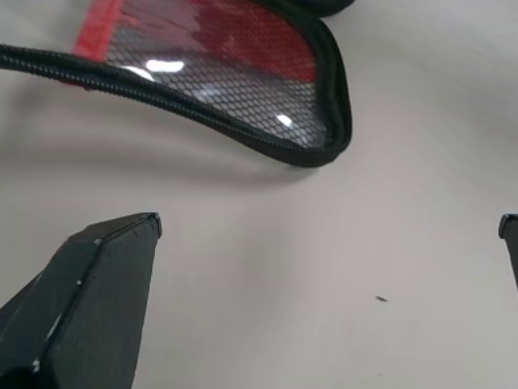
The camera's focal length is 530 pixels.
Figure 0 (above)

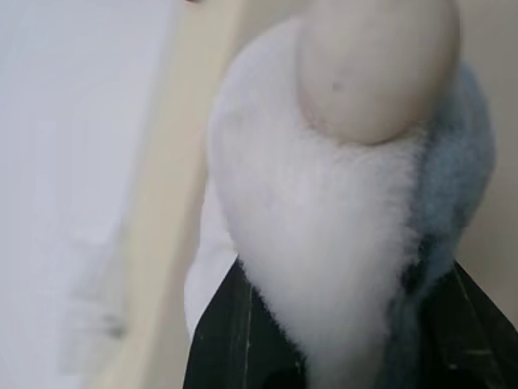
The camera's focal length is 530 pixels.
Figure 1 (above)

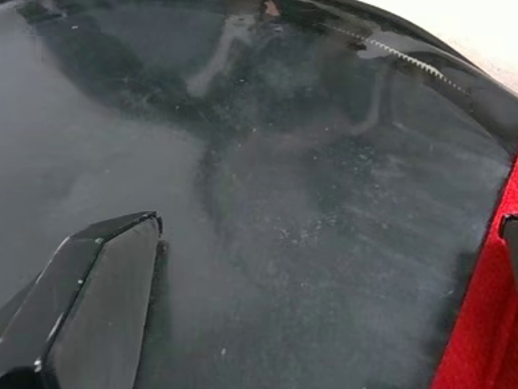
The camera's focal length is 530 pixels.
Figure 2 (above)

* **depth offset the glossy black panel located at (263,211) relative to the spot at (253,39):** -4 cm.
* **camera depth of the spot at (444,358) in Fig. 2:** 9 cm.
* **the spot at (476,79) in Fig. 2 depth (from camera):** 13 cm.
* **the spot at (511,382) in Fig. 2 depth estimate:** 9 cm.
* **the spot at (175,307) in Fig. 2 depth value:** 10 cm.
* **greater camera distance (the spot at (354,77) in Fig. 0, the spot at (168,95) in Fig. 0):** The spot at (354,77) in Fig. 0.
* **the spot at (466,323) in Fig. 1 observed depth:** 6 cm.
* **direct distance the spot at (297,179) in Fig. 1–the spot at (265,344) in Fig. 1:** 2 cm.
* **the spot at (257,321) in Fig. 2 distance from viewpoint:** 10 cm.
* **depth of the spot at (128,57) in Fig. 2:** 15 cm.
